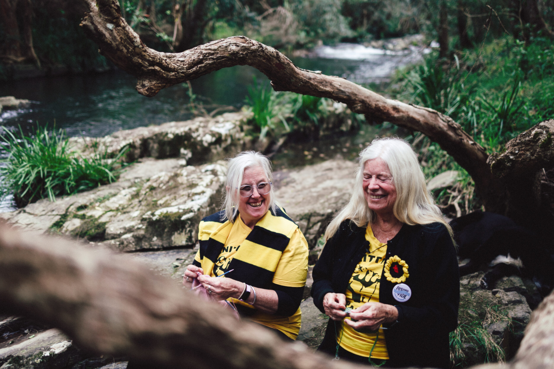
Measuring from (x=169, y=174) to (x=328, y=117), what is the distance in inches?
158

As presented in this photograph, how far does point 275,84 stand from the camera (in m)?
2.17

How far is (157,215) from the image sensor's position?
2982 millimetres

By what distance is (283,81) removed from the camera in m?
2.14

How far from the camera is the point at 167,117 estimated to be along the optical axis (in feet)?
23.7

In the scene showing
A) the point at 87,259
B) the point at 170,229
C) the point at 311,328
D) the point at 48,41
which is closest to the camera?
the point at 87,259

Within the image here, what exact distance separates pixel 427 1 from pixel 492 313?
21.2 ft

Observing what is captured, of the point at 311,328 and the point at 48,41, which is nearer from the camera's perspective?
the point at 311,328

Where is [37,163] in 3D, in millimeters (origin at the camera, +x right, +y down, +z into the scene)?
(-2815, -252, 3854)

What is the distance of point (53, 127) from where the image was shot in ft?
20.3

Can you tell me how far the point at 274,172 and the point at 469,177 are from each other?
2.71m

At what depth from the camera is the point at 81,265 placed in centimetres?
48

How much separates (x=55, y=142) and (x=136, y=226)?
2.79 m

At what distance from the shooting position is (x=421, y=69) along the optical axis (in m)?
5.07

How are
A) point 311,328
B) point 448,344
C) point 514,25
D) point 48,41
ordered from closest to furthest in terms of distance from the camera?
point 448,344 → point 311,328 → point 514,25 → point 48,41

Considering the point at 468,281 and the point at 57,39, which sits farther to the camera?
the point at 57,39

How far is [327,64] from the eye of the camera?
13070mm

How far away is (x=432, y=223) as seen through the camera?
5.19 feet

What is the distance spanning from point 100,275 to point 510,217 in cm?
302

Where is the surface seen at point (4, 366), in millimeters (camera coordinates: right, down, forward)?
(-1401, 938, 1688)

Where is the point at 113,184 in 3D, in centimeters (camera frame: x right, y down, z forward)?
(-193, 0, 387)

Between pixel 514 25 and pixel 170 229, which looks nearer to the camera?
pixel 170 229

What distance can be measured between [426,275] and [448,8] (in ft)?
22.4
